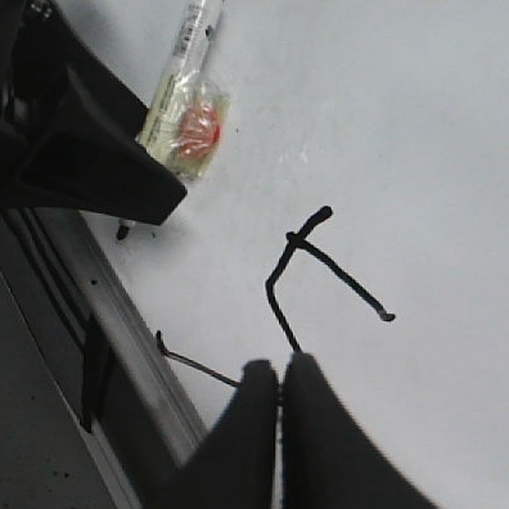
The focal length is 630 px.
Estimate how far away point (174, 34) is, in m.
0.33
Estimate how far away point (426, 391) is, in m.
0.25
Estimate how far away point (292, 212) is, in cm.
28.8
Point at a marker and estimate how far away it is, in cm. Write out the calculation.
Position in the image: (201, 16)
Edge pixels: (167, 63), (198, 74)
Apparent size = sqrt((198 - 167)^2 + (74 - 63)^2) = 33 px
Actual size: about 1.7 cm
Distance from the camera = focal length * actual size / apparent size = 630 * 1.7 / 33 = 32.5 cm
